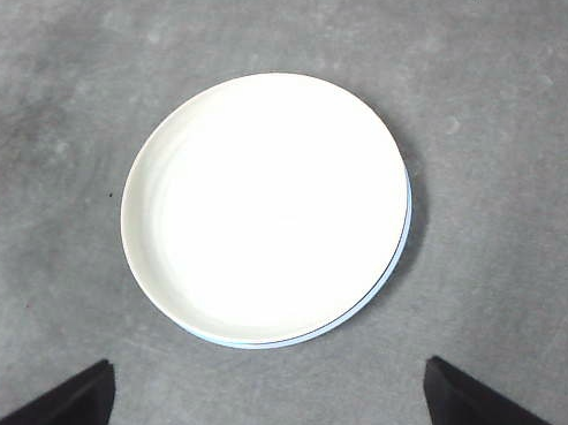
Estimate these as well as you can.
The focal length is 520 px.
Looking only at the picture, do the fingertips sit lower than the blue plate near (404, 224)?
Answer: Yes.
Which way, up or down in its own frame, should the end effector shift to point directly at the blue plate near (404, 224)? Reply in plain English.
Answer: In the gripper's own frame, pointing straight at the blue plate near (404, 224) requires the gripper to move down.
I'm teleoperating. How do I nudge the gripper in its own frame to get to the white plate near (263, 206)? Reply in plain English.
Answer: Go 0.005 m left, 0.038 m down and 0.271 m forward.
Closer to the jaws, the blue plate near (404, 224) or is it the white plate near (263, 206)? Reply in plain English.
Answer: The blue plate sits closer.
